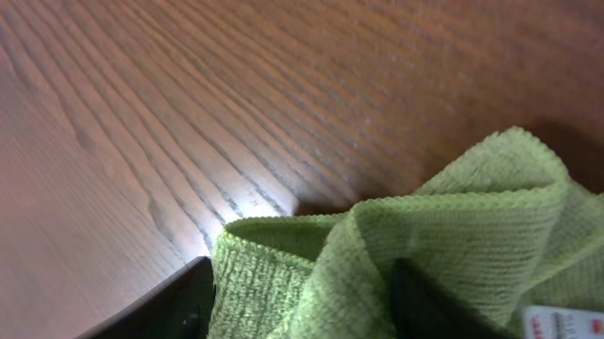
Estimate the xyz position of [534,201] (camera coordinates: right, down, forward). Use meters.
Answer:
(0.062, 0.009, 0.080)

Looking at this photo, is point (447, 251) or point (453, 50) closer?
point (447, 251)

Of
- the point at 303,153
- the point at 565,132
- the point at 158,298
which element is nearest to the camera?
the point at 158,298

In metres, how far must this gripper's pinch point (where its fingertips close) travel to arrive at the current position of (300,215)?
0.051

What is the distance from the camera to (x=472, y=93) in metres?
0.118

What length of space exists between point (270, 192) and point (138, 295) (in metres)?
0.112

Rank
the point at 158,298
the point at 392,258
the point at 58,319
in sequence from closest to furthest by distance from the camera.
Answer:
the point at 158,298 → the point at 392,258 → the point at 58,319

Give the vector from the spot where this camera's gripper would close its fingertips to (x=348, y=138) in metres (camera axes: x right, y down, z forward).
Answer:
(0.022, -0.048, 0.042)

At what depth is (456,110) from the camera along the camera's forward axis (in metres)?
0.120

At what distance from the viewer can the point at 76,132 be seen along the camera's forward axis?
206 millimetres

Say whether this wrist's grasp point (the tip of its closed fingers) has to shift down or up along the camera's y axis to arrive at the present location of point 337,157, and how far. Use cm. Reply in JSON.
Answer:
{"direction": "up", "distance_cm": 4.0}

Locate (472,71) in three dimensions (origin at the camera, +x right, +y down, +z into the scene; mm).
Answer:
(67, -38, 118)

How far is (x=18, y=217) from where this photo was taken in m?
0.232

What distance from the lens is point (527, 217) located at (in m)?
0.080

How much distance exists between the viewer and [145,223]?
0.182 m

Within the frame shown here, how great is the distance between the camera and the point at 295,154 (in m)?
0.145

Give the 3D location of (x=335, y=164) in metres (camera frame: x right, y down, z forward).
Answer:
(0.016, -0.002, 0.139)

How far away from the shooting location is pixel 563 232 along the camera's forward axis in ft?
0.291

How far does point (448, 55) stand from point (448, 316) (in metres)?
0.101

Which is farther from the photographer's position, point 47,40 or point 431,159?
point 47,40

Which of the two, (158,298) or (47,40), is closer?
(158,298)

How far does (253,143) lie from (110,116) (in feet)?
0.350

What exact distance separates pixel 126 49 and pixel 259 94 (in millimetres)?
100

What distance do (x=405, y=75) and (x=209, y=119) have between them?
0.101 m

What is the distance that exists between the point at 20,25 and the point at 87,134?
0.370 feet

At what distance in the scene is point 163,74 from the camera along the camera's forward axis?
177 millimetres

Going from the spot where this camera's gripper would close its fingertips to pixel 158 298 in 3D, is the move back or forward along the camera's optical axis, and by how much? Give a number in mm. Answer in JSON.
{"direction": "back", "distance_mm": 31}
